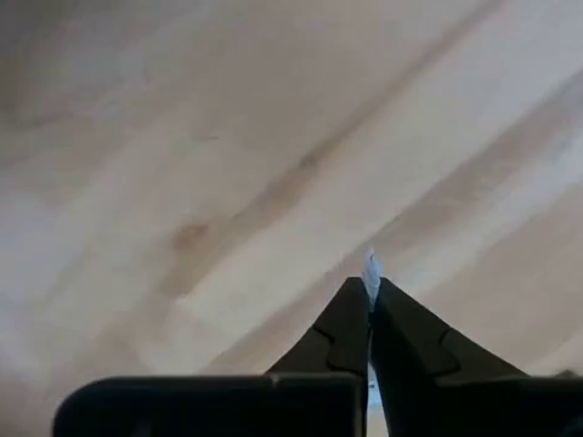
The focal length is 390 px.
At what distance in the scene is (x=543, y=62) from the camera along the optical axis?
0.141 metres

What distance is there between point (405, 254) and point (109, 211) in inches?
4.81

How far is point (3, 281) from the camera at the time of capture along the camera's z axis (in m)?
0.163

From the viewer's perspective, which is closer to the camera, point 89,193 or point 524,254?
point 89,193

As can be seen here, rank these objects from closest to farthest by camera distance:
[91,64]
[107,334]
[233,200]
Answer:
1. [91,64]
2. [233,200]
3. [107,334]

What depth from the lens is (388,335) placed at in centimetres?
7.9

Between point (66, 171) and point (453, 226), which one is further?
point (453, 226)

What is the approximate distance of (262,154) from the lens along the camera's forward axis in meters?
0.148

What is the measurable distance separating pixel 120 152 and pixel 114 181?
1.2 cm

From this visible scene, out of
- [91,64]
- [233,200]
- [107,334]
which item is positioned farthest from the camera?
[107,334]

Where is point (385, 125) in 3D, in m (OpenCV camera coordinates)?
(0.036, -0.035, 0.147)

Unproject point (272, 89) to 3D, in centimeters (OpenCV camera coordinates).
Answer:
(-0.6, -4.5, 13.9)

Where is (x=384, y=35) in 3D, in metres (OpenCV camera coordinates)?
(0.032, -0.063, 0.133)

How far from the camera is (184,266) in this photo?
167 millimetres

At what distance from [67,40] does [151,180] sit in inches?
1.95

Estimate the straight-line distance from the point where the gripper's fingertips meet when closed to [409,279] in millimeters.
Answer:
81

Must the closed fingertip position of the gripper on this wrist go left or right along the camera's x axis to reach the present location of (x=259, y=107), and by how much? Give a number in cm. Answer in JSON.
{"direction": "left", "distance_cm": 3.2}

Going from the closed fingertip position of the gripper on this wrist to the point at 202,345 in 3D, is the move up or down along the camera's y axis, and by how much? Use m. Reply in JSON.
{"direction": "down", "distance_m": 0.039}

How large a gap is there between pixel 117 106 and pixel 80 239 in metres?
0.055

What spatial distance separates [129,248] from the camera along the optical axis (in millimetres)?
161

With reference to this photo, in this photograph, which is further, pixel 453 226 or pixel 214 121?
pixel 453 226

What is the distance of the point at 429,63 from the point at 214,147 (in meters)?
0.084

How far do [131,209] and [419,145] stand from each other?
113 mm

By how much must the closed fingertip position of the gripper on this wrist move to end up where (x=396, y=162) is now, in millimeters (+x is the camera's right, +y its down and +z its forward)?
(21, -43, 46)

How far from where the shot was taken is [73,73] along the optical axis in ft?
0.433

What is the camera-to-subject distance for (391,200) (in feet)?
0.530

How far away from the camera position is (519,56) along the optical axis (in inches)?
5.50
